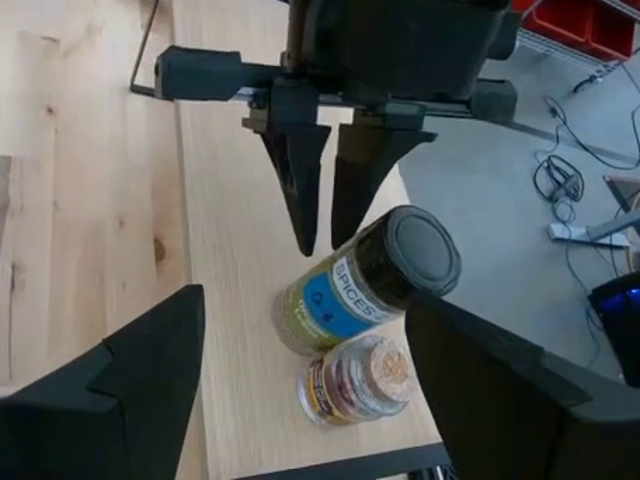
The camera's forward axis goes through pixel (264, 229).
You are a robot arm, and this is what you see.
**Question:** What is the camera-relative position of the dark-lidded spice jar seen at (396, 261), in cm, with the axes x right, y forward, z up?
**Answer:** [5.4, 18.9, -1.2]

